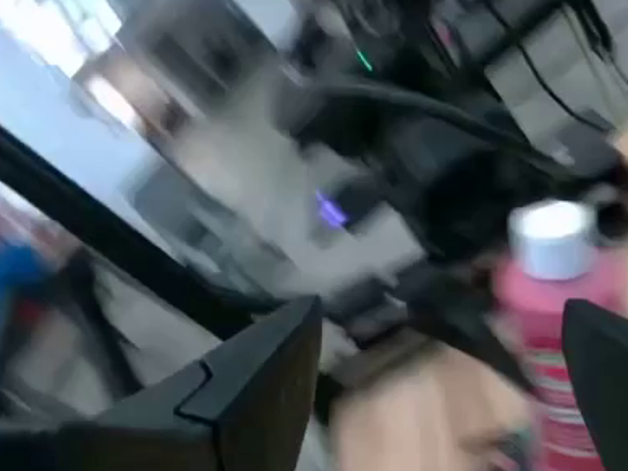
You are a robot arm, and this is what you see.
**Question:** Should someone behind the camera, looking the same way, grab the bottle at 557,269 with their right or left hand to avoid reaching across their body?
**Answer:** Right

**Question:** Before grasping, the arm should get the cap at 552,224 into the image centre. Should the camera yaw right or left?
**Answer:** Right

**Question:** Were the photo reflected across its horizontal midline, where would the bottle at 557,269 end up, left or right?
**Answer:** Right

